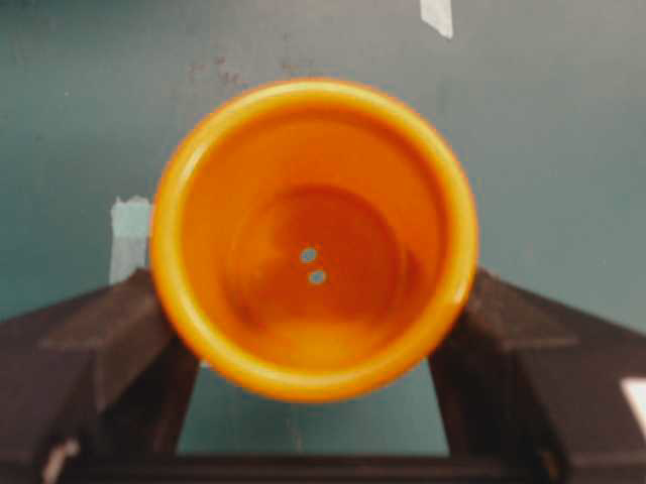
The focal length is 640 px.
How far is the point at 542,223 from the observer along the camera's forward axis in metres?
0.23

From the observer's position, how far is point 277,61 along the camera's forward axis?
9.60 inches

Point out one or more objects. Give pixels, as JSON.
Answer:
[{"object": "cup", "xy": [316, 240]}]

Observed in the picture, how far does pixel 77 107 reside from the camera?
23.9 centimetres

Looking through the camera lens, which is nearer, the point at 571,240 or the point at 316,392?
the point at 316,392

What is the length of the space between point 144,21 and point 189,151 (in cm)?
15.9

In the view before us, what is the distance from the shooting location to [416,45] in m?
0.25

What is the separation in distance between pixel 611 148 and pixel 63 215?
0.20 m

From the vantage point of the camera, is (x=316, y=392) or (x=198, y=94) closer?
(x=316, y=392)

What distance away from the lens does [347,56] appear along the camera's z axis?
24.5 centimetres

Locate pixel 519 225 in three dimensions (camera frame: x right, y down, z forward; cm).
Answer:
(7.6, -0.5, 23.3)

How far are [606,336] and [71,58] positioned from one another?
0.724 feet

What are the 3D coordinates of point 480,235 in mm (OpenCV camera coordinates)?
(61, -1, 232)

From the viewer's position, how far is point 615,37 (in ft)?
0.81

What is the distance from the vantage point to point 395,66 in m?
0.24

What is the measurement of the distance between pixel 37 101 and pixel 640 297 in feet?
0.76

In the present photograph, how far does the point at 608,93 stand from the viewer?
0.24 m
